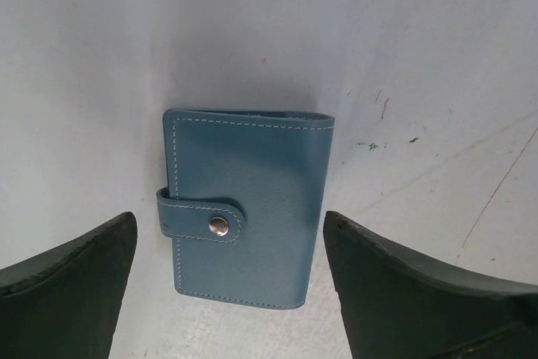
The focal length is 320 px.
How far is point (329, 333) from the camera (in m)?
0.207
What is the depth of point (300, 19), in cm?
13.5
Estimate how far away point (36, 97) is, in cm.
16.2
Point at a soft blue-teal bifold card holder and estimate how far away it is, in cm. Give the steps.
Location: (240, 197)
Edge pixels: (158, 200), (319, 213)
Apparent size = √((319 − 158)² + (213 − 200)²) = 162 px
True size ≈ 7.7 cm
Distance from the camera = focal length × true size / apparent size = 320 × 7.7 / 162 = 15.2 cm
